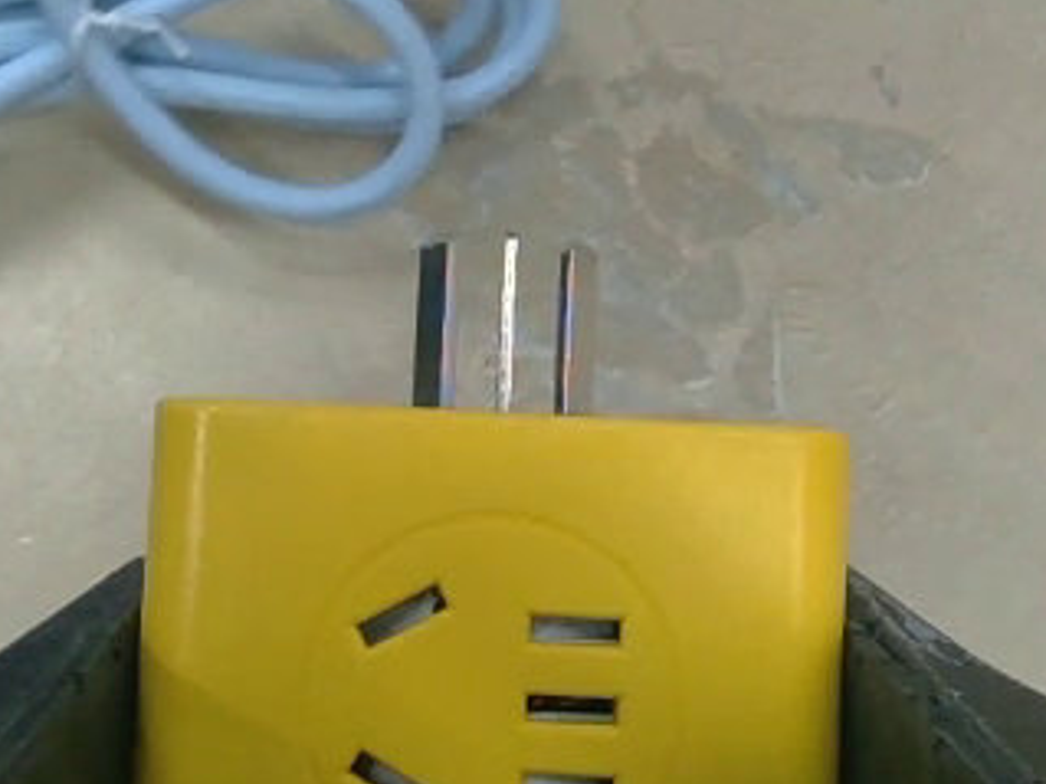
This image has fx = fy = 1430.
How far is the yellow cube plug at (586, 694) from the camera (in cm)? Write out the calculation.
Real size ≈ 5.7 cm
Endpoints: (142, 677), (834, 705)
Size in the image = sqrt((834 - 142)^2 + (705 - 677)^2) = 693 px
Depth = focal length * real size / size in the image = 1430 * 5.7 / 693 = 11.8 cm
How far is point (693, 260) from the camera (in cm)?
29.6
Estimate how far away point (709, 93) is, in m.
0.305
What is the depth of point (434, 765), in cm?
11.4
